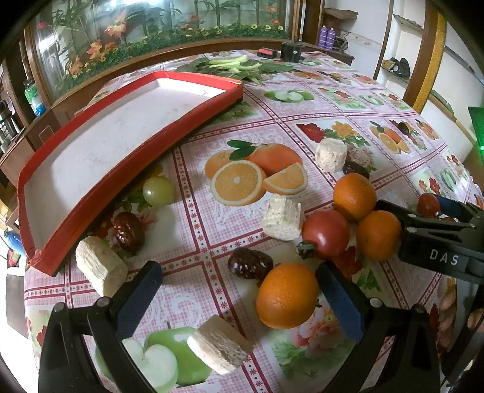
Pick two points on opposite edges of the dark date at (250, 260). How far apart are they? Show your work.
Physical size ≈ 1.8 cm
Endpoints: (246, 279), (254, 249)
Apparent size = √((254 − 246)² + (279 − 249)²) = 31 px
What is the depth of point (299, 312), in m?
0.072
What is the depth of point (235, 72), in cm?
23.7
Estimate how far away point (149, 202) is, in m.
0.126
